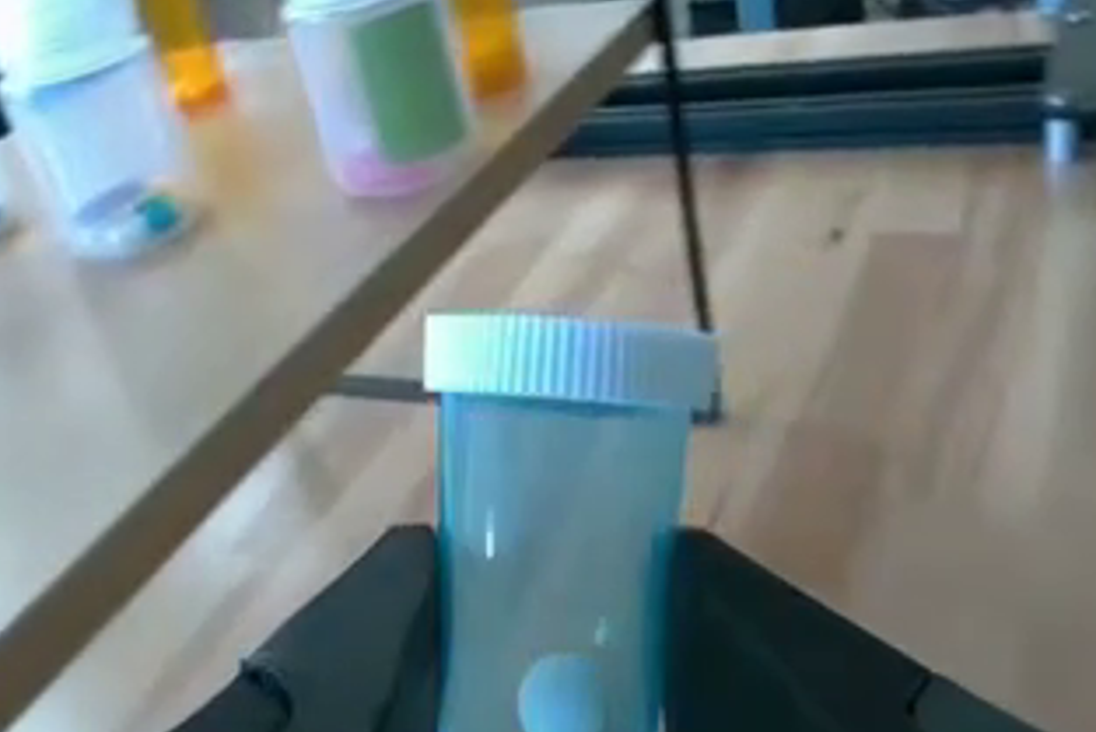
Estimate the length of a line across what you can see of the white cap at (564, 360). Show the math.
Real size: about 2.6 cm
Edge pixels: (424, 350), (717, 371)
Size in pixels = sqrt((717 - 424)^2 + (371 - 350)^2) = 294 px
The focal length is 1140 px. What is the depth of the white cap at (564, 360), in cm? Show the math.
Depth = focal length * real size / size in pixels = 1140 * 2.6 / 294 = 10.1 cm
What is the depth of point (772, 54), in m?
0.672
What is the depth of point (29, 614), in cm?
15.1
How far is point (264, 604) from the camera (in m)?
0.373
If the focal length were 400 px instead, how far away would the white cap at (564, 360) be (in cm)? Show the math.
Depth = focal length * real size / size in pixels = 400 * 2.6 / 294 = 3.5 cm
